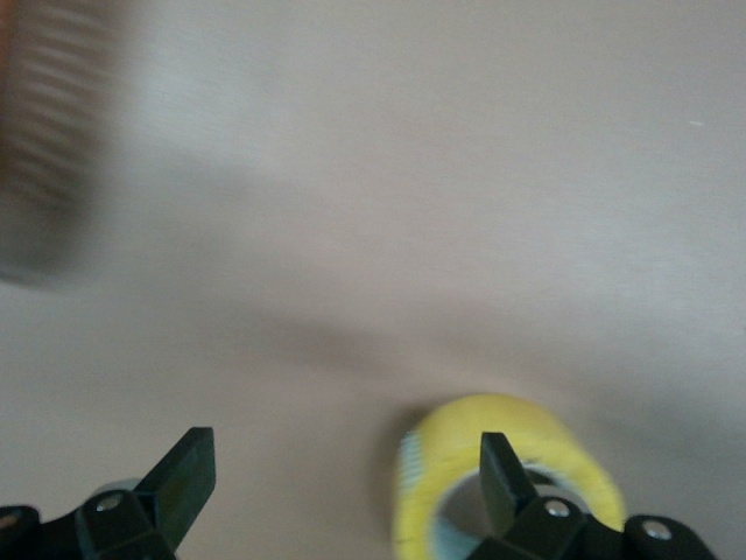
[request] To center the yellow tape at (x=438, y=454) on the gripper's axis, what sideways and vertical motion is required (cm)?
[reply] It's 4.0 cm right and 2.4 cm down.
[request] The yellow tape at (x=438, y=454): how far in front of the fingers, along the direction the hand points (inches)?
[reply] About 2.0 in.
